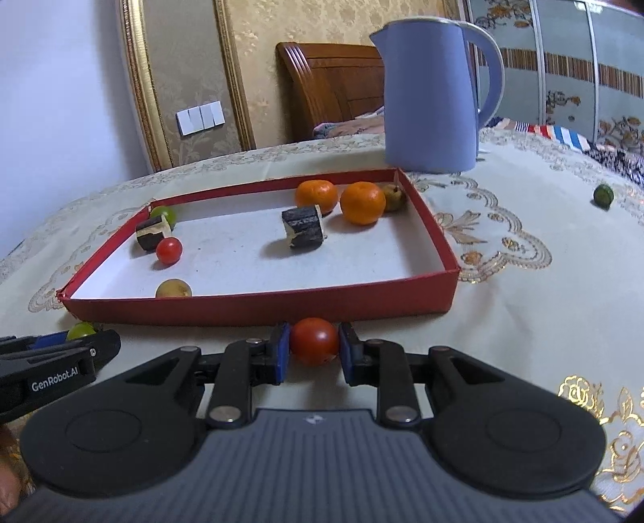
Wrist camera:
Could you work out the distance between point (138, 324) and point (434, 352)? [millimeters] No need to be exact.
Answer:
I get 212 millimetres.
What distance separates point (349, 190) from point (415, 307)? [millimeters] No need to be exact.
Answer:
Approximately 141 millimetres.
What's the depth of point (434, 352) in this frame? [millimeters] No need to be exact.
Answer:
Roughly 87 millimetres.
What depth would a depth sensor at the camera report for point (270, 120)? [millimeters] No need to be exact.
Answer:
1188 millimetres, roughly.
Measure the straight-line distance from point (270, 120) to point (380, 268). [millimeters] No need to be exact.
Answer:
Looks like 1150 millimetres.
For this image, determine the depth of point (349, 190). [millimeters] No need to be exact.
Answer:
Point (349, 190) sits about 278 millimetres away.
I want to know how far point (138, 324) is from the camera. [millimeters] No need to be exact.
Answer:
The depth is 203 millimetres.
